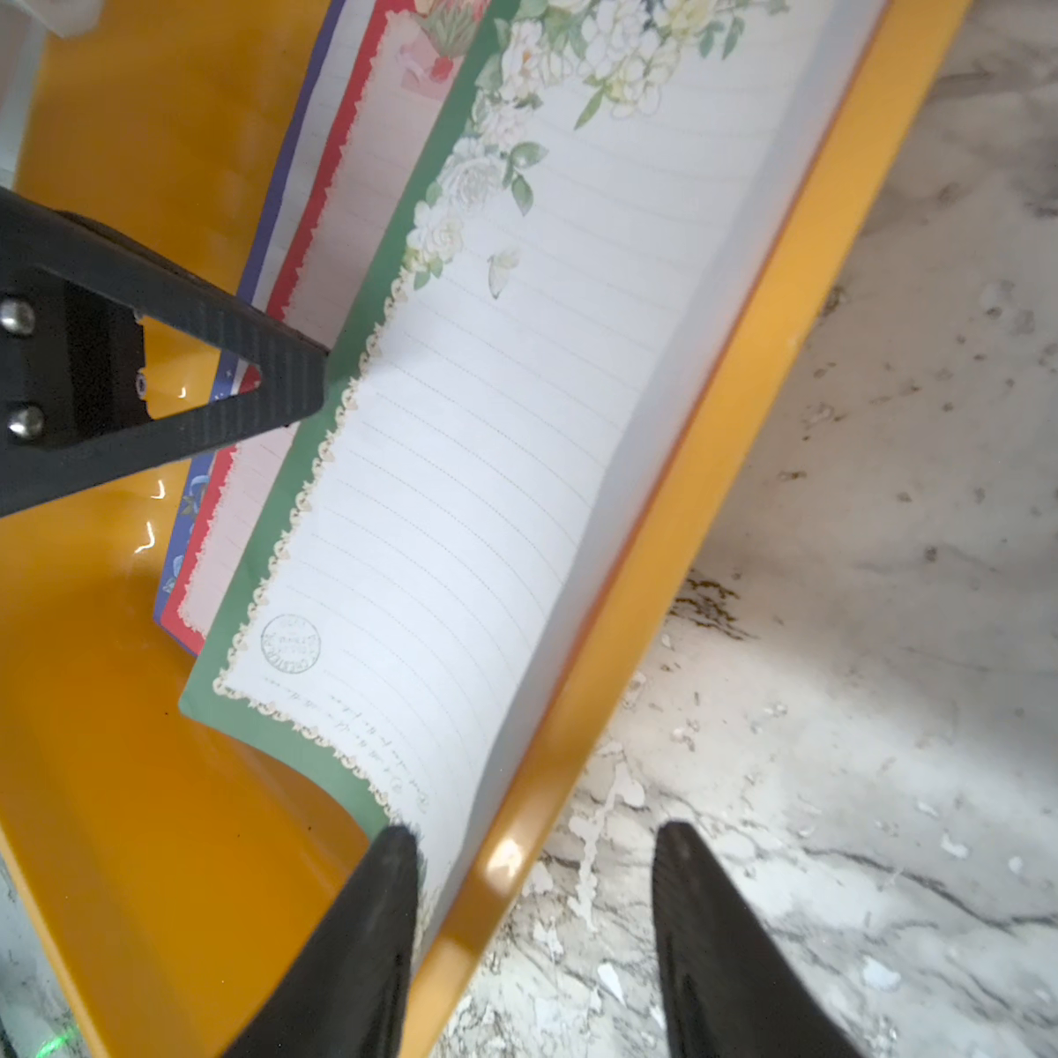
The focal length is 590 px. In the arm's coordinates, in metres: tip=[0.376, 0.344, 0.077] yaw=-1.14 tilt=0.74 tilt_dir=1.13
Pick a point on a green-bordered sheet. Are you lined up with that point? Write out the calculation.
Green-bordered sheet: at (538, 412)
Where the gripper would land if it went straight down: (523, 863)
Offset right in the image ≈ -0.015 m, after correcting for the viewing angle (in raw pixels, the point is right of the landing spot)
Offset up in the image ≈ 0.078 m
Image right, in the arm's axes = (cos(yaw), sin(yaw)) = (cos(-1.14), sin(-1.14)) = (0.418, -0.909)
Image up, in the arm's axes = (-sin(yaw), cos(yaw)) = (0.909, 0.418)
Move = offset right × image right + offset up × image up = -0.015 × (0.418, -0.909) + 0.078 × (0.909, 0.418) = (0.065, 0.046) m
Goal = tip + move = (0.376, 0.344) + (0.065, 0.046) = (0.441, 0.390) m
Distance to move = √(0.065² + 0.046²) = 0.080 m
Lined up (within 0.02 m)? 0.080 ≥ 0.02, so no
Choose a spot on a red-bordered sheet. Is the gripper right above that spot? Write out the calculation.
Red-bordered sheet: at (347, 219)
Where the gripper would land if it went straight down: (523, 863)
Offset right in the image ≈ -0.088 m
Offset up in the image ≈ 0.146 m
Image right, in the arm's axes = (cos(yaw), sin(yaw)) = (cos(-1.14), sin(-1.14)) = (0.418, -0.909)
Image up, in the arm's axes = (-sin(yaw), cos(yaw)) = (0.909, 0.418)
Move = offset right × image right + offset up × image up = -0.088 × (0.418, -0.909) + 0.146 × (0.909, 0.418) = (0.096, 0.141) m
Goal = tip + move = (0.376, 0.344) + (0.096, 0.141) = (0.472, 0.485) m
Distance to move = √(0.096² + 0.141²) = 0.171 m
Lined up (within 0.02 m)? 0.171 ≥ 0.02, so no
